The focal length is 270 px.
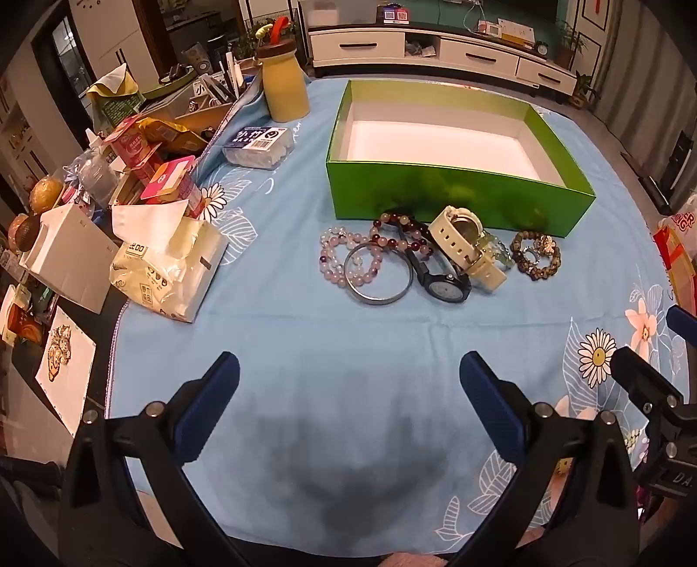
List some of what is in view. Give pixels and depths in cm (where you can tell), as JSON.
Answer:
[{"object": "bare blue tablecloth", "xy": [283, 331], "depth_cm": 21.5}, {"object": "pink bead bracelet", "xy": [343, 257]}]

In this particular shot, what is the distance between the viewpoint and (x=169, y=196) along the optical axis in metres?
0.243

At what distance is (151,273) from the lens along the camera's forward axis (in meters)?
0.199

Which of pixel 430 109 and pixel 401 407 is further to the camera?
pixel 430 109

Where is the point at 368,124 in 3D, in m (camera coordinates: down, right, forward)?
(-0.224, 0.030, 0.350)

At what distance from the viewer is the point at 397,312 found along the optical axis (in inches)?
8.52

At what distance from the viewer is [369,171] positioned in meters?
0.209

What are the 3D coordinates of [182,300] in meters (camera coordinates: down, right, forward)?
(0.021, -0.148, 0.206)

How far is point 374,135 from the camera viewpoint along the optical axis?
1.096 feet

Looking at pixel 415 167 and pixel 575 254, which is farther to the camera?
pixel 575 254

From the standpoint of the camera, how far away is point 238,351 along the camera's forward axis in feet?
0.684

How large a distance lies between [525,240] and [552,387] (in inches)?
6.12

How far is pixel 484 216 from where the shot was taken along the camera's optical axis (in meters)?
0.237

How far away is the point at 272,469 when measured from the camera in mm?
160

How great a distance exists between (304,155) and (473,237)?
0.773 feet

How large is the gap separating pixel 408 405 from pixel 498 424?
12.0 centimetres

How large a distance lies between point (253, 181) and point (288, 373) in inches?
9.28

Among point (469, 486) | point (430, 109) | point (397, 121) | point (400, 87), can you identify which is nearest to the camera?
point (469, 486)
